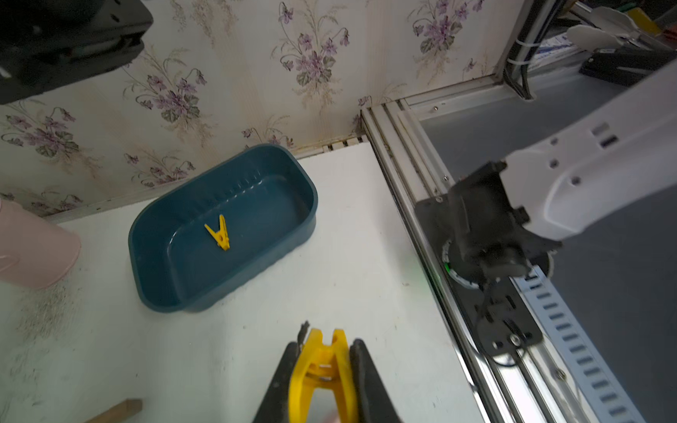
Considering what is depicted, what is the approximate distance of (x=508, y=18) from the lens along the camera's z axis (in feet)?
1.469

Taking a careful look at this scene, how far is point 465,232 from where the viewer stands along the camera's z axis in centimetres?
25.6

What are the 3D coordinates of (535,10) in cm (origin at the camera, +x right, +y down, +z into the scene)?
(31.2, -29.9, 42.1)

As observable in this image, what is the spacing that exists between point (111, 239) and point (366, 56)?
0.508 metres

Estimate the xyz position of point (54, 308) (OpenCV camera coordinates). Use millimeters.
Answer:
(-414, 132, 359)

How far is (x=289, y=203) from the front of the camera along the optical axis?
1.364ft

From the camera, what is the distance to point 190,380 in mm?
308

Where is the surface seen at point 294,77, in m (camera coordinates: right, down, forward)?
(-0.075, -0.210, 0.428)

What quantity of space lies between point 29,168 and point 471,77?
828mm

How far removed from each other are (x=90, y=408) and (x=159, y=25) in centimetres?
45.4

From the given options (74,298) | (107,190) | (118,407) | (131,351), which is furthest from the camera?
(107,190)

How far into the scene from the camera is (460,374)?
30.1 centimetres

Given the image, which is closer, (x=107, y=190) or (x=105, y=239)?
(x=105, y=239)

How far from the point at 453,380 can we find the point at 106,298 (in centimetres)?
47.1

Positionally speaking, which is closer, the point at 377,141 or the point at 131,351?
the point at 131,351

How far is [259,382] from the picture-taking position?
0.303 meters

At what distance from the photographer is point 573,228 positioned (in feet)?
0.661

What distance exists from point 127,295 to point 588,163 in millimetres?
523

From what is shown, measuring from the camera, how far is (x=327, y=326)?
12.97 inches

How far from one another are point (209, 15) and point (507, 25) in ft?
1.590

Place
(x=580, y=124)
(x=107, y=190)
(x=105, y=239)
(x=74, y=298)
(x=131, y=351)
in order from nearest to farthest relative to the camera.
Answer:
(x=580, y=124), (x=131, y=351), (x=74, y=298), (x=105, y=239), (x=107, y=190)

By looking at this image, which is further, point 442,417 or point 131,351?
point 131,351

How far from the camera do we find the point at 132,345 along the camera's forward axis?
329 mm
